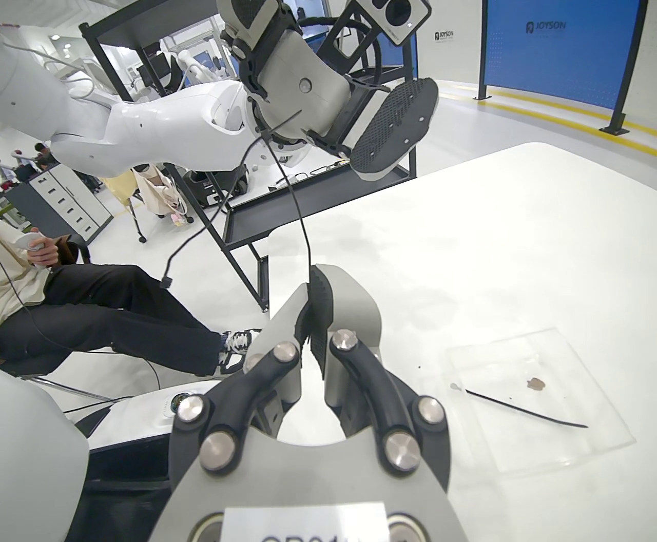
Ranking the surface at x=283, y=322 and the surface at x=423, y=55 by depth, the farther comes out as the surface at x=423, y=55.
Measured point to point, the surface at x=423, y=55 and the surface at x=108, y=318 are 124 in apart.
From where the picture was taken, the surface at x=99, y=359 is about 45 in away.
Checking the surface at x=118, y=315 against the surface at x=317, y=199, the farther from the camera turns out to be the surface at x=317, y=199.
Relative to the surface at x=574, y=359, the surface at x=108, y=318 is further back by 18 in.
